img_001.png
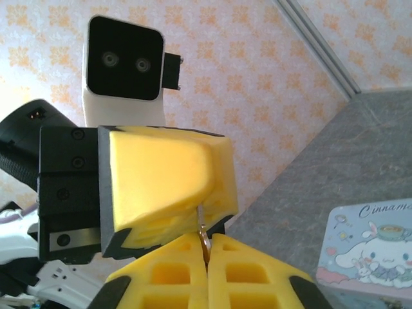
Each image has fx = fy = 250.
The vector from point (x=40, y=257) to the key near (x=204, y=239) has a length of 9.1cm.
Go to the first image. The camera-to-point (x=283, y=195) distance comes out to 66.1cm.
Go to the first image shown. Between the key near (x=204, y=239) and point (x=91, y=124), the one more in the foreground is the key near (x=204, y=239).
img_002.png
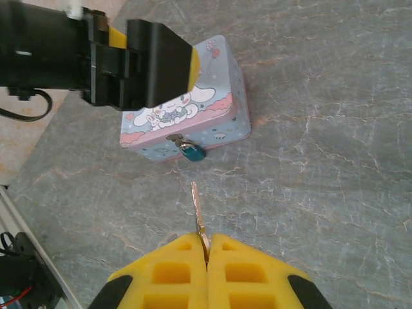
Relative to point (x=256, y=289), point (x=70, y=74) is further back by 11.9cm.
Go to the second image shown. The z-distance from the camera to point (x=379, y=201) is 24.9cm.
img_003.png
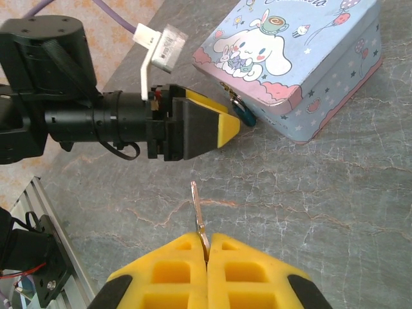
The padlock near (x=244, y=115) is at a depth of 30.0cm.
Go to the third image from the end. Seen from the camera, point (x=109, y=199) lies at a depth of 9.0cm.
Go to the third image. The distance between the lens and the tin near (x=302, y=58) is 21.6cm.
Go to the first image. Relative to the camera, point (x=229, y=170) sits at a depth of 9.0cm.
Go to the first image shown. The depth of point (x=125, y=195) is 8.2cm.
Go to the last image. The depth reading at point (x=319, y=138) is 25.5cm.
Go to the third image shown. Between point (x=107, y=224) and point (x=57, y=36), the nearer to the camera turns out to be point (x=57, y=36).
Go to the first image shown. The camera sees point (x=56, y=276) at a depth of 40.7cm.
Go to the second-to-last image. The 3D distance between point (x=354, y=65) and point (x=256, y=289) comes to 33.6cm.
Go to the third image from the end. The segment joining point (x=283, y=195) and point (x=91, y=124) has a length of 59.4cm.
